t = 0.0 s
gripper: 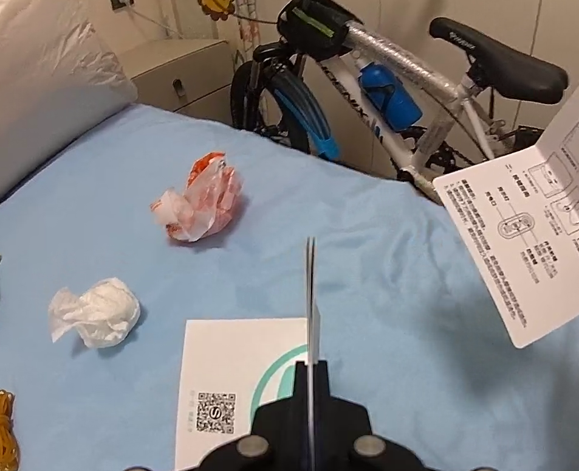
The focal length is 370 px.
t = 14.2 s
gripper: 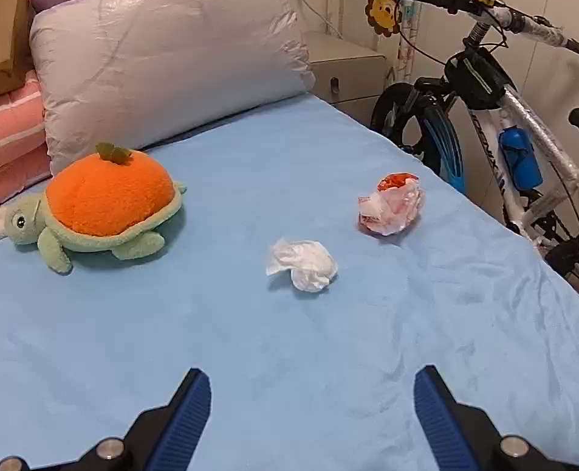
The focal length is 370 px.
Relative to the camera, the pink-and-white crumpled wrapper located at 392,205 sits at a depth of 41.8cm.
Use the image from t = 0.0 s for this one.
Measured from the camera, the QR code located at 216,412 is 14.7cm away.
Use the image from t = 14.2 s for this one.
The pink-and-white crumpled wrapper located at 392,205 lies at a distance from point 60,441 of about 42.6cm.
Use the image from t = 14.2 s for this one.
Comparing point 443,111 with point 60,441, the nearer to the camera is point 60,441.
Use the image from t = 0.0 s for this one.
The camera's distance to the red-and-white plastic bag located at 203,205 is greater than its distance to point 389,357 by 7.8cm.
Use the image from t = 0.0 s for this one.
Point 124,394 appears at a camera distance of 23.4cm.
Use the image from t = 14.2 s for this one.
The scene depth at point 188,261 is 41.5cm.
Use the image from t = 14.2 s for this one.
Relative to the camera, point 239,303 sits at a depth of 37.2cm.
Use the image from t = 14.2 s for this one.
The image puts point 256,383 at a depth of 30.7cm.
